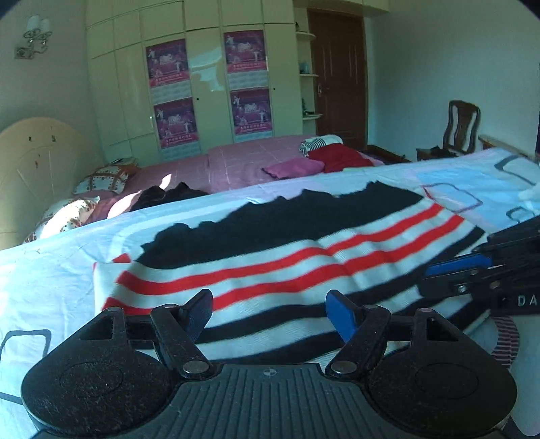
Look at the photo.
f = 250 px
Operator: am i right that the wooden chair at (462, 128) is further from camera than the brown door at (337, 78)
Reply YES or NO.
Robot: NO
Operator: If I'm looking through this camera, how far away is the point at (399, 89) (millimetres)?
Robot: 2432 millimetres or so.
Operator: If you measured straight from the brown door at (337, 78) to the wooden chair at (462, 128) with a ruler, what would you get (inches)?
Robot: Estimated: 67.3 inches.
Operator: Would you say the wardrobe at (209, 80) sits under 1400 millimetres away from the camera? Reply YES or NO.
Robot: NO
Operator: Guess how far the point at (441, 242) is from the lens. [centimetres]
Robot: I'd say 23.7 centimetres.
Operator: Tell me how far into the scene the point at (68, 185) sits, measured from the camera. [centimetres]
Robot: It's 126.2 centimetres away.
